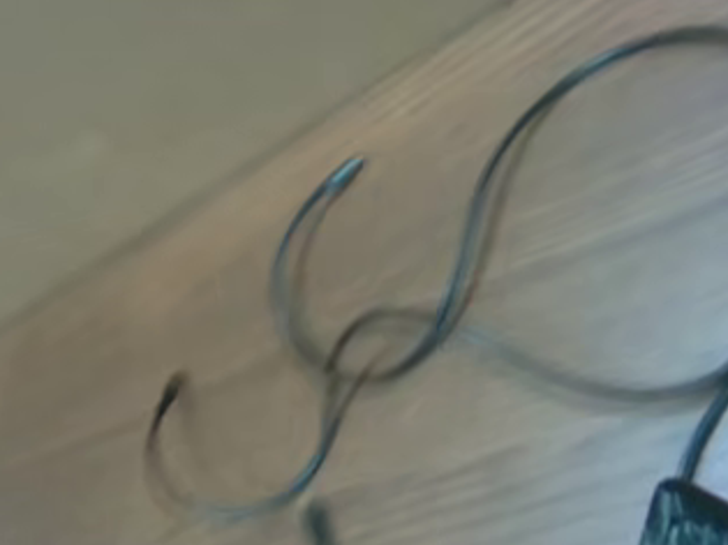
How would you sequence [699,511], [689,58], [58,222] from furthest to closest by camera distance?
[58,222], [689,58], [699,511]

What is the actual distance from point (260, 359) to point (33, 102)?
9.32 inches

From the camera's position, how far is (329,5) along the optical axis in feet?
1.456

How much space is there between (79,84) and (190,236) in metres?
0.179

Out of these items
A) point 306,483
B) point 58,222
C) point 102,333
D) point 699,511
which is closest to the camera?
point 699,511

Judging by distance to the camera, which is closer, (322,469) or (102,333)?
(322,469)

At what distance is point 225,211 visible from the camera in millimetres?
600

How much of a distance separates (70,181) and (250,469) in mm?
267

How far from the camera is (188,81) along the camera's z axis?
487 mm

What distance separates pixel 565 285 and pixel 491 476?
0.105 m

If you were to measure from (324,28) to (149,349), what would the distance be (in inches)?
12.22

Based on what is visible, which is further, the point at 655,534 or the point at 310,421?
the point at 310,421

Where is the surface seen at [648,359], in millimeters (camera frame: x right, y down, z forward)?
(129, 39, 363)

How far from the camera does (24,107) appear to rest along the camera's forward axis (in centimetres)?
49.0

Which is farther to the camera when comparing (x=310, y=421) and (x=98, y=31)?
(x=310, y=421)

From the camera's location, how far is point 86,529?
2.003 feet

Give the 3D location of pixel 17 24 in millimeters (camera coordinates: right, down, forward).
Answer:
(-207, -148, 421)

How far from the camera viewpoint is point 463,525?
0.400m

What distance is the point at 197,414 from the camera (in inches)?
21.93

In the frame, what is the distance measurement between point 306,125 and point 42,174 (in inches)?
8.34

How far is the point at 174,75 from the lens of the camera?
480mm

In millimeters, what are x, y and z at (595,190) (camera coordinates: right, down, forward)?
(118, -43, 401)

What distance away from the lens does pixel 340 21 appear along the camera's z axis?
457 millimetres
